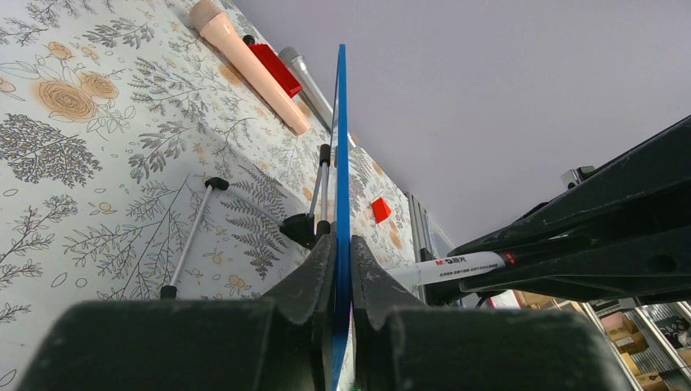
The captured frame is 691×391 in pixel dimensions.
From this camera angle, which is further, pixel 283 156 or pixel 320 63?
pixel 320 63

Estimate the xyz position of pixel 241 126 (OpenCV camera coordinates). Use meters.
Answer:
(-0.138, -0.092, 0.466)

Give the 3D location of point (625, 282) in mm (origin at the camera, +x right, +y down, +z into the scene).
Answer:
(130, 40, 161)

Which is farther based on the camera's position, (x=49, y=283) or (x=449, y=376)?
(x=49, y=283)

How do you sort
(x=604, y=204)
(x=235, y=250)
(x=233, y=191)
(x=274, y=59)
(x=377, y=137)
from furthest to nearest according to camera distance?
(x=377, y=137) > (x=274, y=59) > (x=233, y=191) > (x=235, y=250) > (x=604, y=204)

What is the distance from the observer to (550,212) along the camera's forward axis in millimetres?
159

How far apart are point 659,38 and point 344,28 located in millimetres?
622

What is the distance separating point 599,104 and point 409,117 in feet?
1.355

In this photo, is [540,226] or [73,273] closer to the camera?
[540,226]

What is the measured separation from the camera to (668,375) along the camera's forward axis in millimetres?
3148

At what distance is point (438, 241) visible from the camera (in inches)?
34.88

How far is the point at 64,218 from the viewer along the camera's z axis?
0.761 ft

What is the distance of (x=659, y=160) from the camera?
0.138 metres

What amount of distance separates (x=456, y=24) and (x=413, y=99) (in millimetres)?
169

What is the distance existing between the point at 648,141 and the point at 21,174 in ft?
1.132

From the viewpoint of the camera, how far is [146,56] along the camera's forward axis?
0.392m

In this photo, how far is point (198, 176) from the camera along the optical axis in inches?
13.89

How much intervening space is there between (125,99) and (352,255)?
1.056 ft

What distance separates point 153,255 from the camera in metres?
0.267

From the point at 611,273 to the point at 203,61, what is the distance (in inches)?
19.78

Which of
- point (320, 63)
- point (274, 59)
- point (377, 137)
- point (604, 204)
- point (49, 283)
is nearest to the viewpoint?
point (604, 204)

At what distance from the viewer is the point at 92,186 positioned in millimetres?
259

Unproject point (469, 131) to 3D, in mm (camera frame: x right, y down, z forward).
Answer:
(291, -152, 825)
